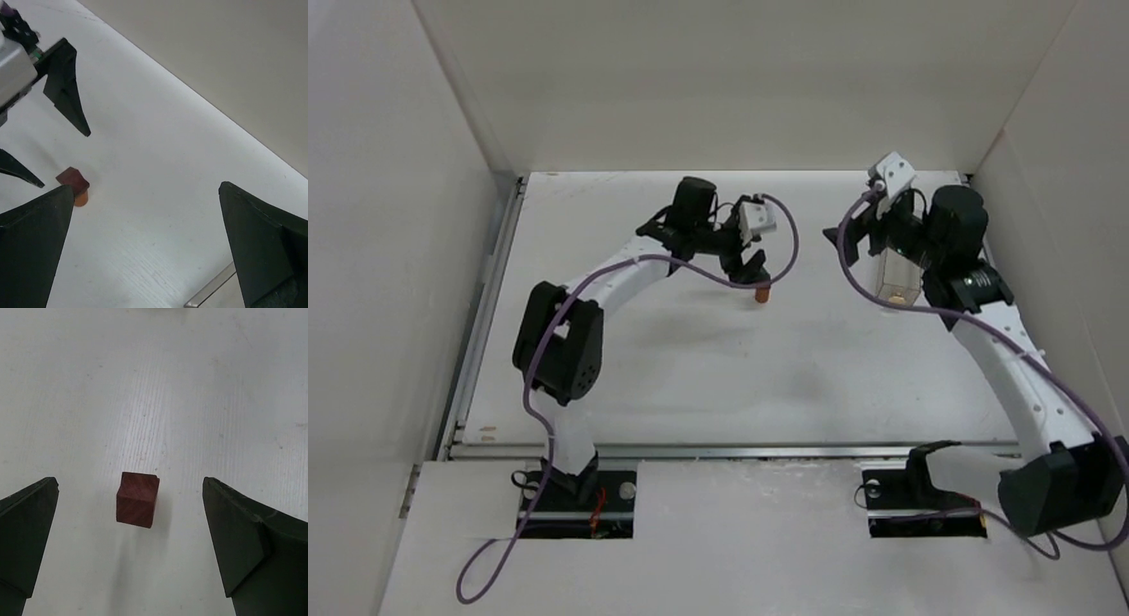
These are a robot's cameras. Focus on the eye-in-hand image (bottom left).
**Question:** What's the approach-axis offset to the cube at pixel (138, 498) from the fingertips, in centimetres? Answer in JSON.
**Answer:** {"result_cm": 2.1}

